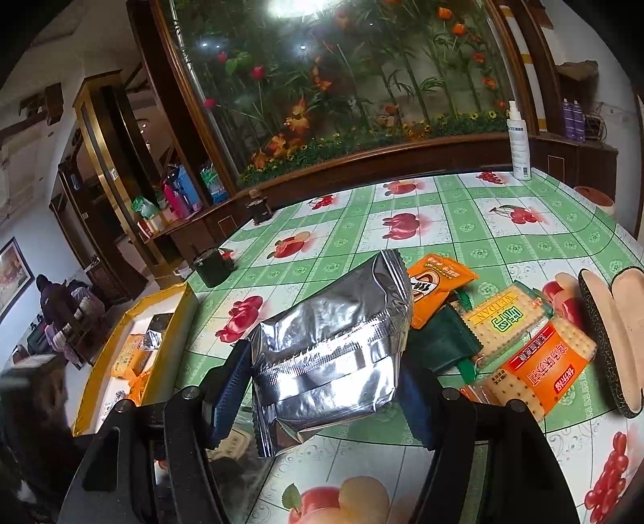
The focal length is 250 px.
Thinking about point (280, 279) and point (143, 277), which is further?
point (143, 277)

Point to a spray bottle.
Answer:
[519, 141]

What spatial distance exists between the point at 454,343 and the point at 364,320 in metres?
0.107

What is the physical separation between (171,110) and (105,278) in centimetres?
317.6

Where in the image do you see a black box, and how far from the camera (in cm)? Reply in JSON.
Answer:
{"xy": [211, 268], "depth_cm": 42.4}

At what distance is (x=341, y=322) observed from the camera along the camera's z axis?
105mm

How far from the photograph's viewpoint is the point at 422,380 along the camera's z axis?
0.265ft

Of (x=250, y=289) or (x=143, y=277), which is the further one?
(x=143, y=277)

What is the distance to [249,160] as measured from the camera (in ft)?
4.428

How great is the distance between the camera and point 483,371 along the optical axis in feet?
0.498

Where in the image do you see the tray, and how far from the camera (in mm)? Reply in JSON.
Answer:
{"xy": [181, 323], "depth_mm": 323}

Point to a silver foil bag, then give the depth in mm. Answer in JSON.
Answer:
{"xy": [330, 335], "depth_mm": 104}

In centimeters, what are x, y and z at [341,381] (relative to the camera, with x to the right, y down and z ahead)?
(0.9, 4.2, 9.4)

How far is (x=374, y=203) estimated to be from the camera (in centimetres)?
48.6

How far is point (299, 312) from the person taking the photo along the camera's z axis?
11.5 centimetres

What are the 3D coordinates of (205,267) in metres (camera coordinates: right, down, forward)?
(-0.205, -0.019, 0.418)

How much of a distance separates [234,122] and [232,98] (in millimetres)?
153

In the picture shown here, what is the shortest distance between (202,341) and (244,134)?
1.342 m

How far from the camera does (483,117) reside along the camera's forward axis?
2.717ft

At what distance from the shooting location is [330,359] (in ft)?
0.325

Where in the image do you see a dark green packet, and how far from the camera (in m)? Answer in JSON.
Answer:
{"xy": [443, 347], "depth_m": 0.165}

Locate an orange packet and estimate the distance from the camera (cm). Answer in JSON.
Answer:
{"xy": [439, 282], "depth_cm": 19.9}

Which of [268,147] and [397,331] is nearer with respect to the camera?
[397,331]
